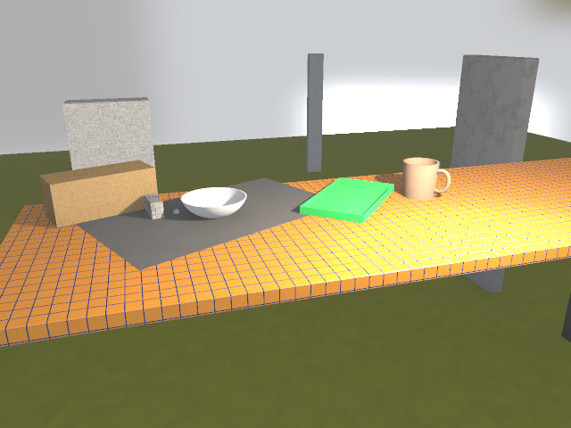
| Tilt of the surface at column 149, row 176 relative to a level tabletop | 90 degrees |
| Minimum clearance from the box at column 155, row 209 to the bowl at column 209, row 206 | 4 centimetres |
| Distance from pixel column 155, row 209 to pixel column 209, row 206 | 13 centimetres |
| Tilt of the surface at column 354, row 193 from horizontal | 0 degrees |
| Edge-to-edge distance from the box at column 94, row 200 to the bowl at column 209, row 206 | 8 centimetres |
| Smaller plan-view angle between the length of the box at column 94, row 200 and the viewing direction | 52 degrees |
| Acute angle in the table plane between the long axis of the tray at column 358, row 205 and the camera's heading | 26 degrees |
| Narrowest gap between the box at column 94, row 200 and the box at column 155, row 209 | 1 centimetre |
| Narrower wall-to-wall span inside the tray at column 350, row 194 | 15 centimetres |
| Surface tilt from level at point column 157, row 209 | 90 degrees |
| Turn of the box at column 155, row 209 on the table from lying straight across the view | 63 degrees |
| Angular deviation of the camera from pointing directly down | 70 degrees |
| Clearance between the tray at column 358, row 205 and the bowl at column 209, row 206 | 13 centimetres |
